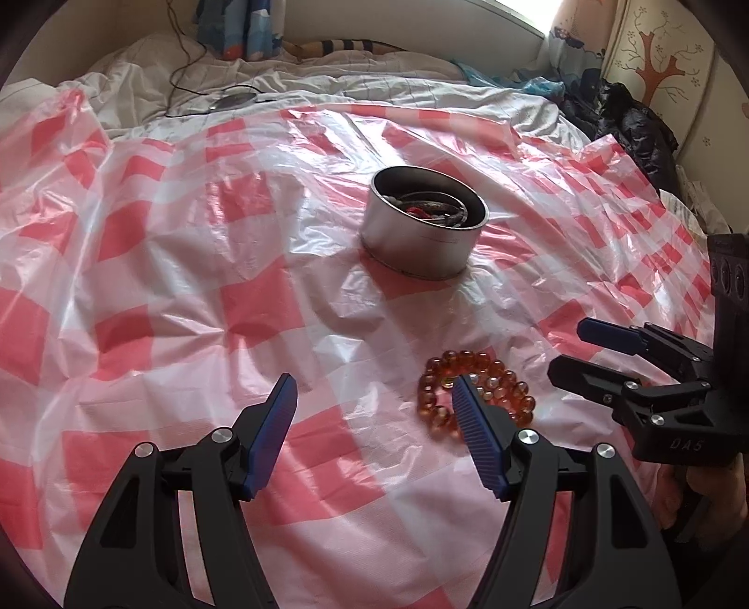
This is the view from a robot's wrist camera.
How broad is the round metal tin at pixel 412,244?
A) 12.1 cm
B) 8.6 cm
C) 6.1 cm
B) 8.6 cm
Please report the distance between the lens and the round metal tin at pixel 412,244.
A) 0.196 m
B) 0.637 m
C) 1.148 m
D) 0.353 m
A) 0.196 m
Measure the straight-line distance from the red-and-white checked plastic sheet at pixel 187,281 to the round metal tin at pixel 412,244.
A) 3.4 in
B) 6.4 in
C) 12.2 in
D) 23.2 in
B) 6.4 in
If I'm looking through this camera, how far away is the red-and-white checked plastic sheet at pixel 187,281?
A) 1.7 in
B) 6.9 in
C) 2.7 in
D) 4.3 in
B) 6.9 in
